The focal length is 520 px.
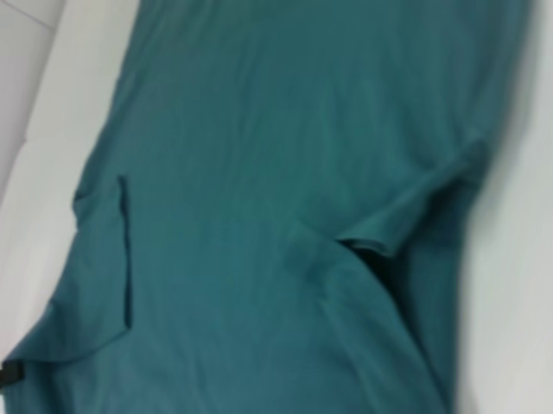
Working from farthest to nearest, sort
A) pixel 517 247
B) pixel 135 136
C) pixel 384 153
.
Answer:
pixel 135 136, pixel 384 153, pixel 517 247

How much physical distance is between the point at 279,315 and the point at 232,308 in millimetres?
52

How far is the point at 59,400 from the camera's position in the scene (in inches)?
20.96

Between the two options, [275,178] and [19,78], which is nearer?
[275,178]

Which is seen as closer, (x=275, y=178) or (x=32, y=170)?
(x=275, y=178)

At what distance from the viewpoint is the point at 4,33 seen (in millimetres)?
909

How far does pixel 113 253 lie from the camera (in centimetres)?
55.9

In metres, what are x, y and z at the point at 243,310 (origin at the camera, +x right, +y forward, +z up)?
(-0.029, 0.397, -0.077)

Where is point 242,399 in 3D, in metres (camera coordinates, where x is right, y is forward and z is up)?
(-0.028, 0.368, -0.134)

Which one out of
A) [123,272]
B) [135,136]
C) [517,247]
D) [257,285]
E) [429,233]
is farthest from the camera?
[135,136]

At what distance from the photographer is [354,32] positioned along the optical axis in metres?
0.412

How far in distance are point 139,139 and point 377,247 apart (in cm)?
39.8

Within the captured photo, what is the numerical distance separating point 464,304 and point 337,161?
141 mm

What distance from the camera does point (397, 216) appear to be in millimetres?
287

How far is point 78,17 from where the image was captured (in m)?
0.908

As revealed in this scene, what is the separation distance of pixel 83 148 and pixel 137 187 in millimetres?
184

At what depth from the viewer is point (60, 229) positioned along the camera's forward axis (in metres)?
0.675

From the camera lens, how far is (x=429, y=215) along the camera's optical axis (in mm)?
311

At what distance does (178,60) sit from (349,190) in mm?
331

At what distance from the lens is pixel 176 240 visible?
0.488 meters

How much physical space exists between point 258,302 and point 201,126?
0.696 ft

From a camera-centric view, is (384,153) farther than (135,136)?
No

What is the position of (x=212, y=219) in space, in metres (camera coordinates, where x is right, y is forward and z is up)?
(-0.061, 0.460, -0.009)
